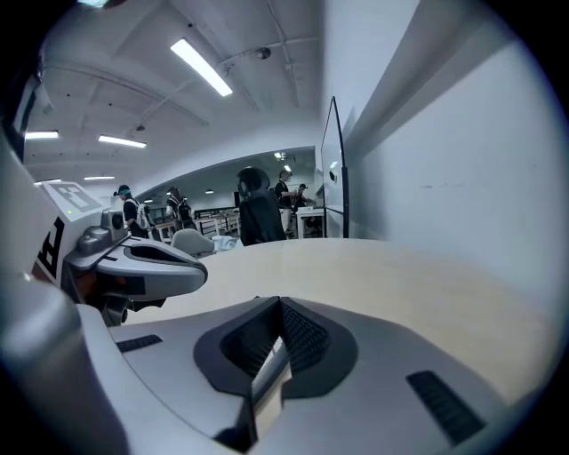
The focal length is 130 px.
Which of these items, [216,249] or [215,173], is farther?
[215,173]

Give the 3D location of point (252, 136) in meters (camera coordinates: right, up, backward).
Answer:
(-0.716, 2.395, -2.957)

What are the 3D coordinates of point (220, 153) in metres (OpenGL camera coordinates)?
(-1.662, 2.132, -3.214)

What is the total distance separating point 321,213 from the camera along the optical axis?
103.59 inches

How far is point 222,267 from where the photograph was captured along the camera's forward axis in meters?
0.418

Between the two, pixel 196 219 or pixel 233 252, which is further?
pixel 196 219

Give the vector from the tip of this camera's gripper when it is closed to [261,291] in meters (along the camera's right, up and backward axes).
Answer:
(-0.037, -0.087, -0.180)

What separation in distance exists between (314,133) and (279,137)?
2.753 feet

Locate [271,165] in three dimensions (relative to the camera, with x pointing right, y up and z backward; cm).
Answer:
(-32.9, 224.7, -436.9)

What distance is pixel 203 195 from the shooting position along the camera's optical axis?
4.510m

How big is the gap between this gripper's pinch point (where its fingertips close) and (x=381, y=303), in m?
0.231

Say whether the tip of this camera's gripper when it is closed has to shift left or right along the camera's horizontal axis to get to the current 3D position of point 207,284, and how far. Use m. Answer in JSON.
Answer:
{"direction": "left", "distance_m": 0.190}

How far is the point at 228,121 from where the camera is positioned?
2.903 metres

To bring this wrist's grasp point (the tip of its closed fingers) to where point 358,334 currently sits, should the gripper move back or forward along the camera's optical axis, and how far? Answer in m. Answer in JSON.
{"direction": "back", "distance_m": 0.056}

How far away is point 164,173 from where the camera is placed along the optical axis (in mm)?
3646

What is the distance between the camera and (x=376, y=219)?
3.196 ft

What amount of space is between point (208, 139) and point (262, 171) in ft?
12.646

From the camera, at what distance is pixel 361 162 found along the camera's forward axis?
1.157m

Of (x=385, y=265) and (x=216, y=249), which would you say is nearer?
(x=385, y=265)

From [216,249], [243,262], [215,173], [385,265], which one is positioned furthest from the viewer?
[215,173]

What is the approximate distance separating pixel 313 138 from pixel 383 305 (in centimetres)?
351.3

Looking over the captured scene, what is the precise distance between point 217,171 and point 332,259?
4901 mm

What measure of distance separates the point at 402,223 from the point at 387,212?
19.5 cm

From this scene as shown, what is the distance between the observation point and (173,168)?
3543 millimetres

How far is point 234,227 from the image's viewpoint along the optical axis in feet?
15.460

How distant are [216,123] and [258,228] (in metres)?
3.860

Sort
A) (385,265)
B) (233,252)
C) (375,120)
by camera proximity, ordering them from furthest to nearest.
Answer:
1. (375,120)
2. (233,252)
3. (385,265)
